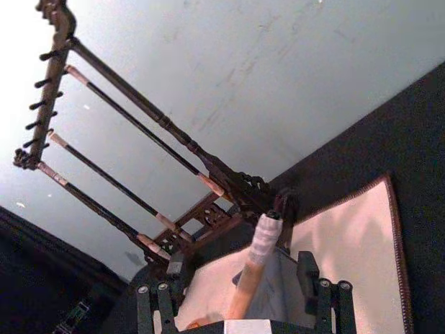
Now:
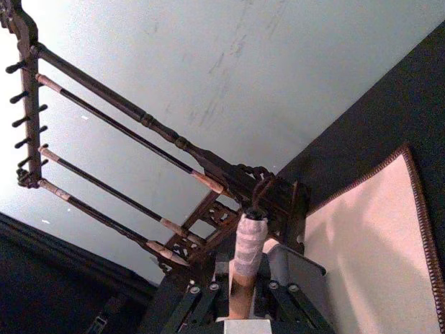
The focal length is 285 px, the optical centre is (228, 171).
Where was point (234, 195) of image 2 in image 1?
[234, 199]
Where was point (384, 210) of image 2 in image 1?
[365, 225]
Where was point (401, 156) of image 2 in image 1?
[383, 182]
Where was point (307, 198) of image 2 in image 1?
[295, 209]
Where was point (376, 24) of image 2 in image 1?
[372, 67]
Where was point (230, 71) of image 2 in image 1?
[237, 85]
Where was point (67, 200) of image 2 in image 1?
[64, 185]
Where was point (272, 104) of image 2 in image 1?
[271, 121]
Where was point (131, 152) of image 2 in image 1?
[127, 147]
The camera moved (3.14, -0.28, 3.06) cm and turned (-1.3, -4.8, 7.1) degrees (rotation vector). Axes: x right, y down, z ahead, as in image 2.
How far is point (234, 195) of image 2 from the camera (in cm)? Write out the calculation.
In image 1: (234, 199)
Lens distortion: small
Corrected for the turn = (234, 199) rotated by (1.3, 4.8, -7.1) degrees = (261, 190)
Disparity in x = 261 - 234 = 27 px
Pixels from centre = 261 - 228 = 33 px
Depth = (focal length × move right - pixels from centre × move ahead) / disparity = (285 × 3.14 - 33 × 3.06) / 27 = (894.9 - 100.98) / 27 = 793.92 / 27 = 29.4 cm
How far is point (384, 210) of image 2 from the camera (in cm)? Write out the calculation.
In image 1: (365, 225)
Lens distortion: small
Corrected for the turn = (365, 225) rotated by (1.3, 4.8, -7.1) degrees = (401, 201)
Disparity in x = 401 - 384 = 17 px
Pixels from centre = 401 - 228 = 173 px
Depth = (focal length × move right - pixels from centre × move ahead) / disparity = (285 × 3.14 - 173 × 3.06) / 17 = (894.9 - 529.38) / 17 = 365.52 / 17 = 21.5 cm
